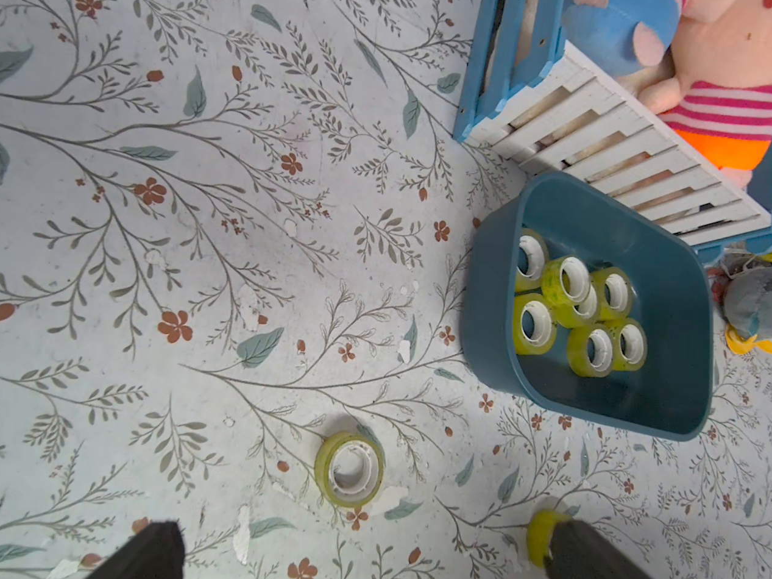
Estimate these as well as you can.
A scanner reads this picture one horizontal line at a time, beginning with the top line. Which of the tape or the yellow roll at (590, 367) does it reach first? Format: JSON

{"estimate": "the yellow roll"}

To make the yellow roll's bounding box enclose the tape as well, do you extend it on the left or right side? Format: JSON

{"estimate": "left"}

If the image were flipped so that left becomes right, which side of the yellow roll would the tape be on, right or left? Format: JSON

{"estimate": "right"}

